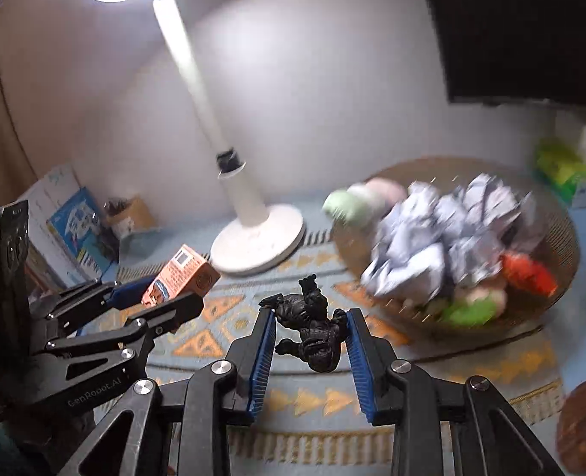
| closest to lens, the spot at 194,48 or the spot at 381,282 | spot at 381,282 |
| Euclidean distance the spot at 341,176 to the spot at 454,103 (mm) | 233 |
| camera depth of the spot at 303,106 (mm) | 376 |
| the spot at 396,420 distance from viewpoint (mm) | 61 |
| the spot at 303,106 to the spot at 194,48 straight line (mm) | 211 |
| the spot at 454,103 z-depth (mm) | 244 |
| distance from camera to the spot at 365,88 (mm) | 343 |
